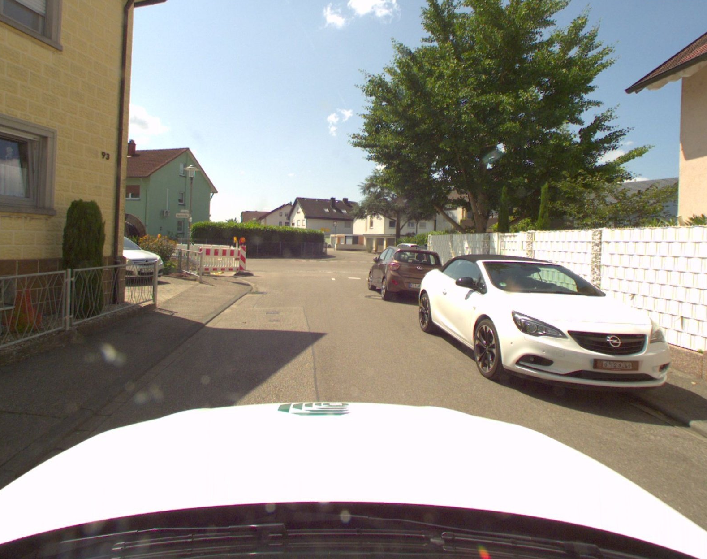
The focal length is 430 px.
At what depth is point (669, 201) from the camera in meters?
10.8

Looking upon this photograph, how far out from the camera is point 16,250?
6.47 metres

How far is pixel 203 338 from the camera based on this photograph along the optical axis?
678 centimetres

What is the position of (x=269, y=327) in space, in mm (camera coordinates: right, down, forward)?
(-1510, 815, 7551)

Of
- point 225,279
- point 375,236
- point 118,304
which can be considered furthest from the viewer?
point 375,236

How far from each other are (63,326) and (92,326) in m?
0.80

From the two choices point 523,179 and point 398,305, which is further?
point 523,179

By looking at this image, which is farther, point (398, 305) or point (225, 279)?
point (225, 279)

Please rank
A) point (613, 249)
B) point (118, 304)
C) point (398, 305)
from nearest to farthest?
1. point (613, 249)
2. point (118, 304)
3. point (398, 305)

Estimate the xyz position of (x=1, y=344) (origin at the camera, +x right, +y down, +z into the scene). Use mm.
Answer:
(-4389, 801, 5050)

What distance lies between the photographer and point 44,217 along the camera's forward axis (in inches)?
271

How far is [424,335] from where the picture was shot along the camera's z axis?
25.7ft

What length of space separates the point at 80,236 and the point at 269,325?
11.7 feet

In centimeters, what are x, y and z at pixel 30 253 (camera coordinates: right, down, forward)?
(-542, -41, 671)

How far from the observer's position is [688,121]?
9.40 metres

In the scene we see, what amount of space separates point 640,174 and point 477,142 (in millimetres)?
7080

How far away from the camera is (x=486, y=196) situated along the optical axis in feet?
55.5

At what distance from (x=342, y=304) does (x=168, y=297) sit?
4173 mm

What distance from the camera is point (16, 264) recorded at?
641 centimetres

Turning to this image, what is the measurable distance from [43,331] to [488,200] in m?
16.7

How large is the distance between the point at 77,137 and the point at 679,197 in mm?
12035

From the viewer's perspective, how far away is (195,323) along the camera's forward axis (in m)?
7.64
